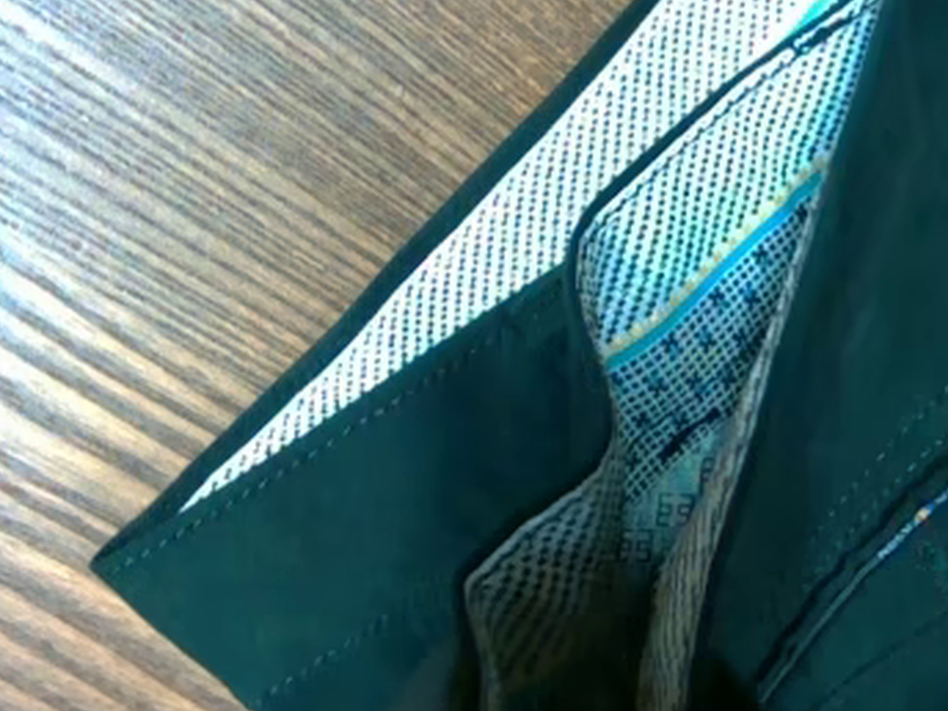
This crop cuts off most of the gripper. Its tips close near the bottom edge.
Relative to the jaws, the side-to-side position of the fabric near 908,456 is 0.061 m right.
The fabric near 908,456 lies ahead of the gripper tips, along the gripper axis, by 0.071 m.
